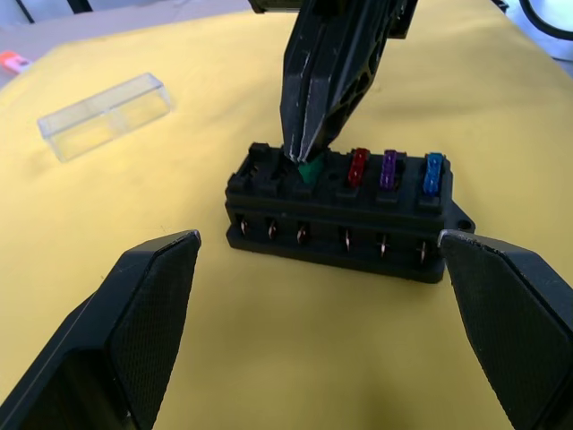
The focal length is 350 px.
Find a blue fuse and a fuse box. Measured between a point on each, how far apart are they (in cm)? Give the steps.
Blue fuse: pixel (434, 159), depth ~ 13.6 cm
Fuse box: pixel (372, 212), depth ~ 13.5 cm
Offset in the image plane ~ 3.2 cm
Depth offset = 13.6 - 13.5 = 0.1 cm
Distance = sqrt(offset in the image plane**2 + depth offset**2) = sqrt(3.2**2 + 0.1**2) = 3.2 cm
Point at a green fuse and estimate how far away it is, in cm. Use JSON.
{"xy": [309, 170], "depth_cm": 14.5}
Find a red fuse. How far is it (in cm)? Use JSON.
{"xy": [361, 154], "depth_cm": 14.9}
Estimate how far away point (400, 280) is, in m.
0.146
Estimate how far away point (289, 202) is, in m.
0.146
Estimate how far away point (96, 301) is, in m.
0.063
